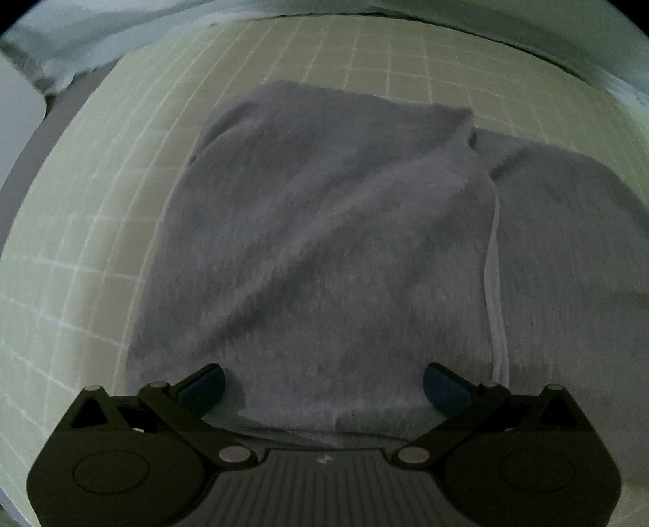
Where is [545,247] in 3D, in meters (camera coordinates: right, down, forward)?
(0.130, -0.024, 0.148)

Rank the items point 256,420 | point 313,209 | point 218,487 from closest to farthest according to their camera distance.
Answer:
point 218,487 → point 256,420 → point 313,209

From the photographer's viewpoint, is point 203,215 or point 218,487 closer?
point 218,487

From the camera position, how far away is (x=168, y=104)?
0.715 ft

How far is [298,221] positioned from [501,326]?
0.120m

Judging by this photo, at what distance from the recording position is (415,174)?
0.165m

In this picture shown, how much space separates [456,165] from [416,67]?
12.7cm

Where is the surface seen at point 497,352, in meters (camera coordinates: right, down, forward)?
(0.081, 0.032, 0.130)

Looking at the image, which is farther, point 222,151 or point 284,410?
point 222,151

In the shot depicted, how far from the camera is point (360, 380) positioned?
13.2 cm

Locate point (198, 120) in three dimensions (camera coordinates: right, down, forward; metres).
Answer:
(-0.110, -0.137, 0.203)

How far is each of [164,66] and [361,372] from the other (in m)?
0.398

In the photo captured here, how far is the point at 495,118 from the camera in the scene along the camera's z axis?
0.184m

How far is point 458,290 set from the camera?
141 millimetres

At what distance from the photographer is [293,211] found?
16.1cm

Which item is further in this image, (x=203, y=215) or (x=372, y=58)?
(x=372, y=58)

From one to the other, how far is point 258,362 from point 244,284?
1.56 inches

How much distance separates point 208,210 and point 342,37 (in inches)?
9.43

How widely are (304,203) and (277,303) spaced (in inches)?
2.28

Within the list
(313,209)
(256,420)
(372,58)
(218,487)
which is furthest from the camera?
(372,58)

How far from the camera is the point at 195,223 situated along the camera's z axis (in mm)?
163

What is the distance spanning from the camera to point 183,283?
0.490 ft

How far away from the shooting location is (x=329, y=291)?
0.473 feet
